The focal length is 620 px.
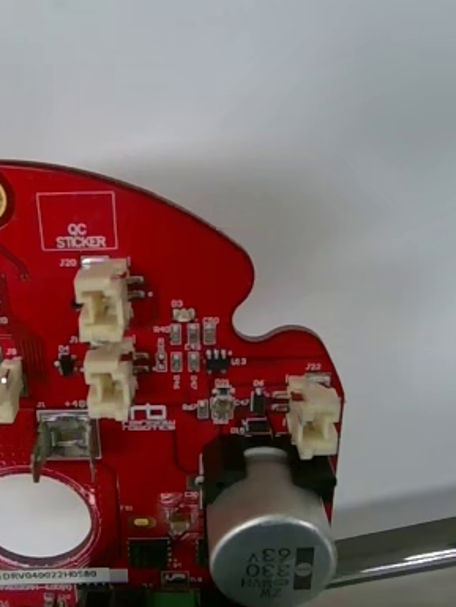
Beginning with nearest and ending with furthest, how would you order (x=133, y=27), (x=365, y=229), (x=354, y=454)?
(x=133, y=27) < (x=365, y=229) < (x=354, y=454)

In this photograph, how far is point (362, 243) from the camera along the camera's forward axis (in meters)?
0.135

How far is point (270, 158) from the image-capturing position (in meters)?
0.126

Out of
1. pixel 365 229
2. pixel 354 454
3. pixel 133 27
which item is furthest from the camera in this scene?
pixel 354 454

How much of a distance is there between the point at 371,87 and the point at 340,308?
4.6cm

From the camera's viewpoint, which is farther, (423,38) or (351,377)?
(351,377)

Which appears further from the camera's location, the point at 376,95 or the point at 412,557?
the point at 412,557

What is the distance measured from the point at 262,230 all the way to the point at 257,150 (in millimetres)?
17

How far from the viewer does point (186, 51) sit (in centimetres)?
11.6

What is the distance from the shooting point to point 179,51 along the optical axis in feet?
0.381

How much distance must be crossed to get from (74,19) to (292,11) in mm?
40

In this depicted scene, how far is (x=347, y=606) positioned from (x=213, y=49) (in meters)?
0.133

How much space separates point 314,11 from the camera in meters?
0.117

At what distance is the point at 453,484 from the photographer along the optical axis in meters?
0.164

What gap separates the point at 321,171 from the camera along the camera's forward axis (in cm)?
12.8

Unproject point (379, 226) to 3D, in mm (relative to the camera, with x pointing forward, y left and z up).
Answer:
(135, -32, 16)

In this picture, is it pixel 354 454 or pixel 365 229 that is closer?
pixel 365 229

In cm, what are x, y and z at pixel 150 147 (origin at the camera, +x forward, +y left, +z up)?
(12.2, 1.5, 3.1)

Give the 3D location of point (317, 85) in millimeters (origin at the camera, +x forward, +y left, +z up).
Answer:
(122, -17, 42)

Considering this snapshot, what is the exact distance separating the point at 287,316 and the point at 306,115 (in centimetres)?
4.2

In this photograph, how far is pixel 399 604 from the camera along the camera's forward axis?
154mm

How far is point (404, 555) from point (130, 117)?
12.8 cm

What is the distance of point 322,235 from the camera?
0.134 m
